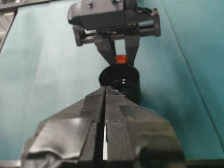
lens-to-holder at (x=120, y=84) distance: 42.3 centimetres
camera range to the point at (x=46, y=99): 46.0 centimetres
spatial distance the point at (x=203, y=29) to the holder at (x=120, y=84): 28.4 centimetres
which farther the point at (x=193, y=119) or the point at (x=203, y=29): the point at (x=203, y=29)
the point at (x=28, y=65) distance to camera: 54.7 centimetres
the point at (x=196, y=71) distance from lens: 45.6 centimetres
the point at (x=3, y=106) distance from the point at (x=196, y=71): 41.8 centimetres
